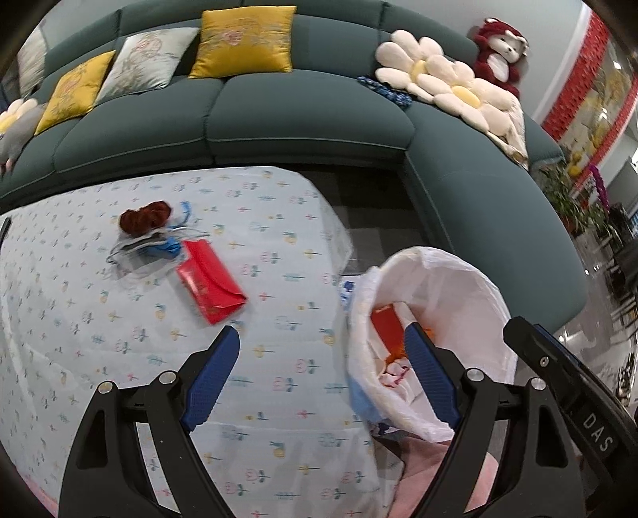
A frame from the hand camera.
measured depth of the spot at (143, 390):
6.3 centimeters.
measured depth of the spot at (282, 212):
33.9 centimeters.
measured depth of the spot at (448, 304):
36.6 centimeters.
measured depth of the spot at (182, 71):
71.8 centimeters.
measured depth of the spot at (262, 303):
26.5 centimeters.
